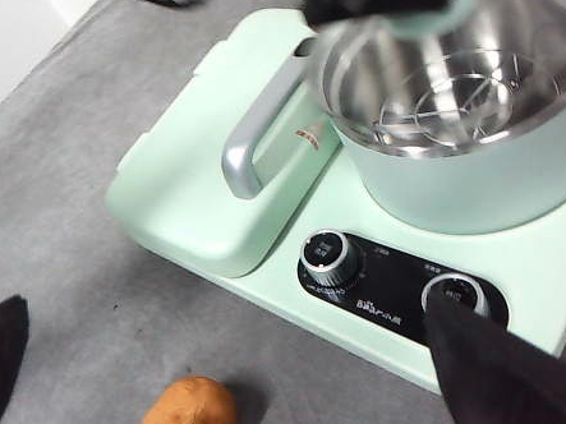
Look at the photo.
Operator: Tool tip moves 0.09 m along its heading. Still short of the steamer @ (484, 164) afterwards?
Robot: yes
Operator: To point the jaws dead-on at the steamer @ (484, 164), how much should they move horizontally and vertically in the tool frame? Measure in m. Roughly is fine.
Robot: Move 0.13 m right and 0.03 m down.
